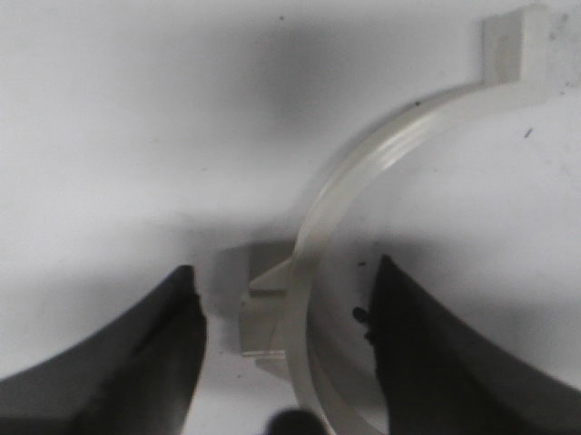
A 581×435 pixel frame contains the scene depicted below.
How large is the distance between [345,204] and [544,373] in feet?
0.179

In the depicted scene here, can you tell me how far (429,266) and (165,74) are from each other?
0.089 metres

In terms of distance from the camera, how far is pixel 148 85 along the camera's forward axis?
11.9 centimetres

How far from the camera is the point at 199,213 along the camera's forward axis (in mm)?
125

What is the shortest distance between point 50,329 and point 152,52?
87 millimetres

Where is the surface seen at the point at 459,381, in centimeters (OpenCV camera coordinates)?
(2.8, 3.1, 7.5)

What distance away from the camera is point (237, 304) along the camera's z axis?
5.10 inches

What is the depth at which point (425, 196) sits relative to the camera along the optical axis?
0.122 m

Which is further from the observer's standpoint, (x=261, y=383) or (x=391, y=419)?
(x=261, y=383)

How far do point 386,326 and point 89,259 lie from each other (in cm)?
8.5

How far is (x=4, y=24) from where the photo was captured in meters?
0.118

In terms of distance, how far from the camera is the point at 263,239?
12.6cm

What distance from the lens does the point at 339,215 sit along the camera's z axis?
0.112 meters

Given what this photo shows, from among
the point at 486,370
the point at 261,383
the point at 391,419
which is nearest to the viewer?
the point at 486,370

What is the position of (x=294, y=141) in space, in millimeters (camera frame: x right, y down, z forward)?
(1, -15, 120)

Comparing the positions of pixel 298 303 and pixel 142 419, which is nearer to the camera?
pixel 142 419

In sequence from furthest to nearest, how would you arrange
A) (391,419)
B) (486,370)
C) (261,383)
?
(261,383) > (391,419) > (486,370)

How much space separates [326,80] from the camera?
11.7cm

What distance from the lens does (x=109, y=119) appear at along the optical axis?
121 millimetres

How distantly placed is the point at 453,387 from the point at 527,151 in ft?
0.230

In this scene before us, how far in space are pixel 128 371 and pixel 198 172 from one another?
0.200 feet

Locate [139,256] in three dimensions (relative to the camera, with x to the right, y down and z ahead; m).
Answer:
(-0.044, 0.017, 0.128)

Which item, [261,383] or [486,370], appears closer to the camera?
[486,370]
